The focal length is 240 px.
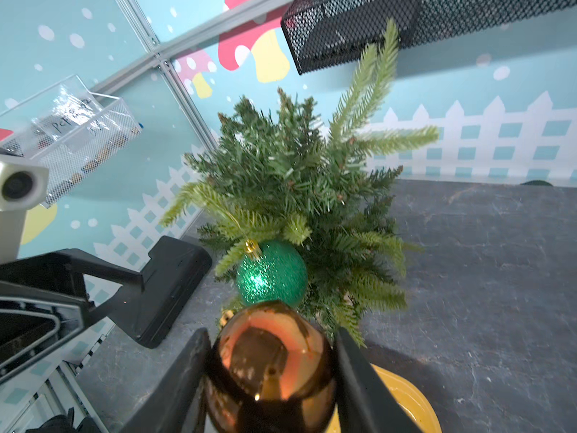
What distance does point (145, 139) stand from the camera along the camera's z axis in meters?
0.73

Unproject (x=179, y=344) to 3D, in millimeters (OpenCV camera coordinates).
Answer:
(-244, 265, 530)

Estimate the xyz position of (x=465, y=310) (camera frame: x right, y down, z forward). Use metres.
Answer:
(0.282, 0.139, 0.409)

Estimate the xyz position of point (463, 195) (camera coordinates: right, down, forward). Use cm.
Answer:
(37.4, -4.3, 54.3)

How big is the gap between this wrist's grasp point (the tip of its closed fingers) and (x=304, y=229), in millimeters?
94

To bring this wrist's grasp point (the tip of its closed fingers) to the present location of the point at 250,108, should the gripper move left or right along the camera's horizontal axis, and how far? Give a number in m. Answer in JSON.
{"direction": "left", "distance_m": 0.026}

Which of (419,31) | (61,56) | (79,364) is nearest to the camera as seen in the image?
(419,31)

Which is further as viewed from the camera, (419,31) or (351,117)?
(419,31)

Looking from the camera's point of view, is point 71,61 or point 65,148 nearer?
point 65,148

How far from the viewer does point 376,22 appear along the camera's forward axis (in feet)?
1.06

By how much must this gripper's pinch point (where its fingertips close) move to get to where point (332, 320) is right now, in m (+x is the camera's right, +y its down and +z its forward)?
(0.049, 0.050, 0.156)

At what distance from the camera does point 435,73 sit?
1.583ft

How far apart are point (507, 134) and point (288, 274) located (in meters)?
0.57

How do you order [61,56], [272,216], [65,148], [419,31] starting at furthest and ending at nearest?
[61,56], [65,148], [419,31], [272,216]

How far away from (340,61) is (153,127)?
2.102 ft

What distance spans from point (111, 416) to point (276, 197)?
0.58 metres

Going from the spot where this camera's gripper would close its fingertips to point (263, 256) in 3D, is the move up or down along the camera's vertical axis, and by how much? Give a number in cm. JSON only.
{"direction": "up", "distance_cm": 2.0}

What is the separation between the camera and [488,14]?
0.27 m

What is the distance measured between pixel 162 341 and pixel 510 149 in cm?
84.7

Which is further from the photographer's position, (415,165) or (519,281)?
(415,165)

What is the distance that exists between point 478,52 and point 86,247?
0.96m

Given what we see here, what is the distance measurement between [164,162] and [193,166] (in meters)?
0.69

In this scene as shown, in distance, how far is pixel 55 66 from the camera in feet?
1.75

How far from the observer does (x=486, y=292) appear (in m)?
0.42

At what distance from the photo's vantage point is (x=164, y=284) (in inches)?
22.70

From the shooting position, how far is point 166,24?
25.71 inches

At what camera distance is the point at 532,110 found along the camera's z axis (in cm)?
46.4
